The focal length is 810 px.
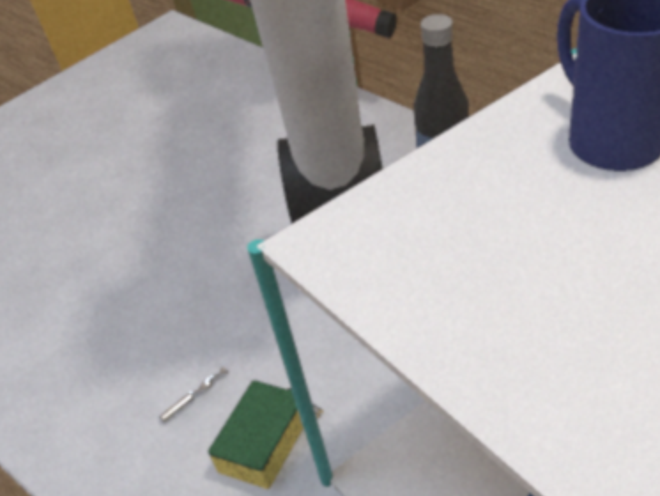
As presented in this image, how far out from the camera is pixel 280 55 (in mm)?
639

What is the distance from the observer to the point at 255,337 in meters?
0.856

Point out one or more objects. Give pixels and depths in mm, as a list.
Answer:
- sponge (257, 434): 721 mm
- mug (623, 71): 474 mm

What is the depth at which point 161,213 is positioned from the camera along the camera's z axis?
102.7 cm

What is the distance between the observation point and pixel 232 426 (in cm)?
73.2

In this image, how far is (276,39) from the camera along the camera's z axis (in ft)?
2.049

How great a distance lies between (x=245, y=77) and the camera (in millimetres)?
1229
